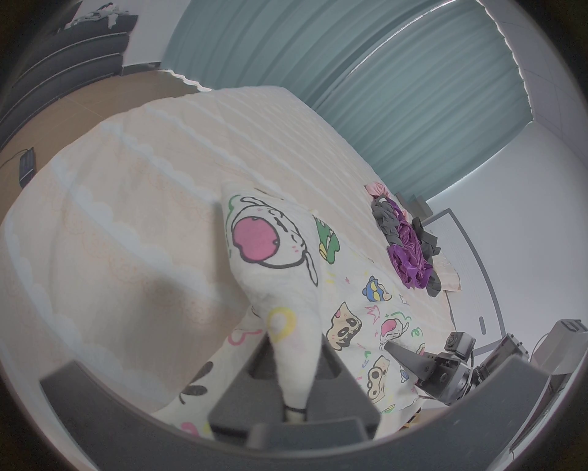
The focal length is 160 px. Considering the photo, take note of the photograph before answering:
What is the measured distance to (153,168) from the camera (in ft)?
0.360

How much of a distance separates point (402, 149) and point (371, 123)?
1.426 ft

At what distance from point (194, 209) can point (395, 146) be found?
5.944 feet

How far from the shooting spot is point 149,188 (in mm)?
101

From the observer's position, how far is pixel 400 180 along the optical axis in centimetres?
156.7

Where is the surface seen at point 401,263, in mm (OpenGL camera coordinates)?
(295, -76, -379)

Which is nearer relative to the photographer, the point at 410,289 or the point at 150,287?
the point at 150,287

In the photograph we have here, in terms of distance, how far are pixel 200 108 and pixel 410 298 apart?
0.638 metres

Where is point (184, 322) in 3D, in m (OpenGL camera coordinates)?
(-0.069, -0.055, -0.080)

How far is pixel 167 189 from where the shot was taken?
0.368 feet

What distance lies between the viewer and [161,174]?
11.3 cm

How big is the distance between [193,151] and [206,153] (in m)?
0.016

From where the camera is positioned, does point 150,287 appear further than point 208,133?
No

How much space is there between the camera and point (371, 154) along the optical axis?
4.605 ft

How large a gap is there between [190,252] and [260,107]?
17.04 inches

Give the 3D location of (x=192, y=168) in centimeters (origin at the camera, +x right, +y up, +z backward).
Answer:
(-10.4, 6.9, -13.8)

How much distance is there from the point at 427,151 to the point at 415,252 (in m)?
1.597

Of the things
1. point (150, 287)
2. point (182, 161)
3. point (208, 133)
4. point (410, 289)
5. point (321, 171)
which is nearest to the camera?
point (150, 287)

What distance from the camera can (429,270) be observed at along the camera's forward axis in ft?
1.465

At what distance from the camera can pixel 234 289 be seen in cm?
11.3

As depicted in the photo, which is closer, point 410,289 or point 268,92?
point 410,289

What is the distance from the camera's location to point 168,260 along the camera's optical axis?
9.2cm

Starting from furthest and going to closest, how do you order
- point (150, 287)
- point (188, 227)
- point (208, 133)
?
point (208, 133), point (188, 227), point (150, 287)
